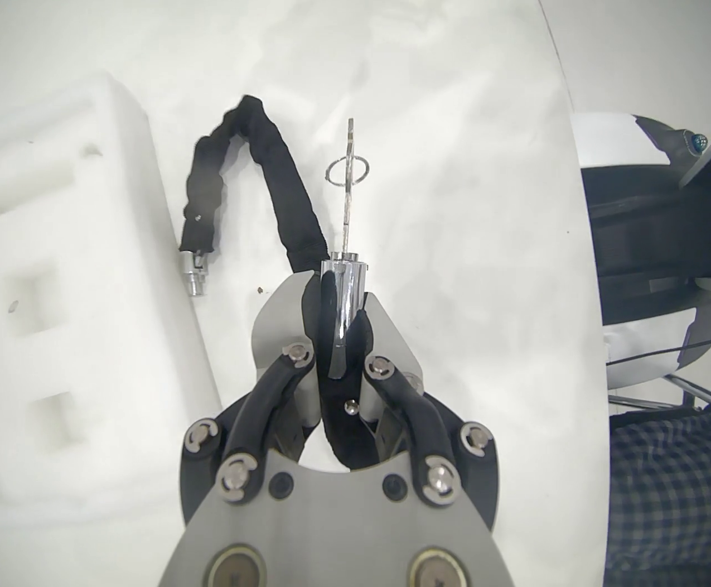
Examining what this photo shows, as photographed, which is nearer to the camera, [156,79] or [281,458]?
[281,458]

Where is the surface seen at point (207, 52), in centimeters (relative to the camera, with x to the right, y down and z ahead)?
(-13.0, -21.4, 21.8)

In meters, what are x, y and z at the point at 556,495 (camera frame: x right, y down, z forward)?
(0.179, 0.178, 0.225)

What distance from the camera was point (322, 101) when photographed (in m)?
0.225

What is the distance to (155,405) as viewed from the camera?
17.0cm

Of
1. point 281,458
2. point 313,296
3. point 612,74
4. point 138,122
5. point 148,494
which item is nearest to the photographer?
point 281,458

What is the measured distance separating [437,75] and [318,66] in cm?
10.6

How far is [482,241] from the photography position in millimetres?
230

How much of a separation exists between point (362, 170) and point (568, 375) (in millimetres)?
249

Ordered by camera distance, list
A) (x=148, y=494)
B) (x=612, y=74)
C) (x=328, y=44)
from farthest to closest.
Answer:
(x=612, y=74)
(x=328, y=44)
(x=148, y=494)

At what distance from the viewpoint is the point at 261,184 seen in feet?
0.709

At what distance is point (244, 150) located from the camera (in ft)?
0.710

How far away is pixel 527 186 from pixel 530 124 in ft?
0.195

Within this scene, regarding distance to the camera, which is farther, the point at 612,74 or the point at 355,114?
the point at 612,74

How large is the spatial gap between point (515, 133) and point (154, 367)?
348mm

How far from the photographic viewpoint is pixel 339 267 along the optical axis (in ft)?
0.345

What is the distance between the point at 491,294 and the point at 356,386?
0.560 ft

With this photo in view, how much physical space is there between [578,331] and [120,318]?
0.364 metres

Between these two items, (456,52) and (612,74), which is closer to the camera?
(456,52)

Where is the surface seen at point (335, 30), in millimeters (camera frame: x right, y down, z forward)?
(-17, -236, 230)

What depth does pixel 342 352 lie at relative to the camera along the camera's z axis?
0.106 metres

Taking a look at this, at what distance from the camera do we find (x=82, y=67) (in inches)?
8.08

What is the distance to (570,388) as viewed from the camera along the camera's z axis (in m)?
0.231
